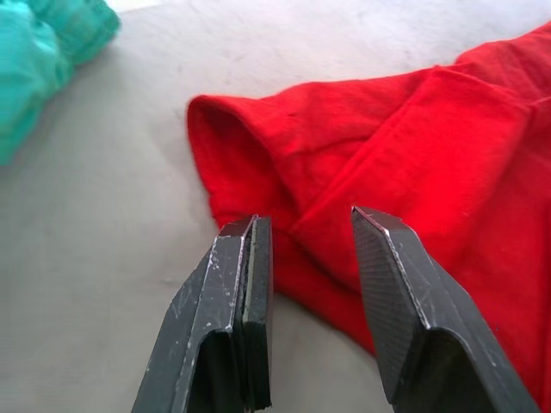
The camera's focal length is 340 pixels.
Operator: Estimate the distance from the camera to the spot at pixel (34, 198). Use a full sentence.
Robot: Along the camera's viewing axis, the spot at pixel (34, 198) is 3.6 in out.
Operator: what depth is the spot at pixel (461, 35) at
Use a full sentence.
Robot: The depth of the spot at pixel (461, 35) is 9.2 in.
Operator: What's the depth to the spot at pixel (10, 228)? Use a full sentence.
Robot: By my estimate, the spot at pixel (10, 228) is 3.4 in from the camera.
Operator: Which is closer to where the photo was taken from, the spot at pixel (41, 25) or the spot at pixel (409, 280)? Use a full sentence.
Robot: When the spot at pixel (41, 25) and the spot at pixel (409, 280) are compared by distance to the camera, the closer is the spot at pixel (409, 280).
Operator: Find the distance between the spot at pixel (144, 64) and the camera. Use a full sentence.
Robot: Looking through the camera, the spot at pixel (144, 64) is about 5.2 in away.
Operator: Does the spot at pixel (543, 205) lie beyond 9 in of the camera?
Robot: no
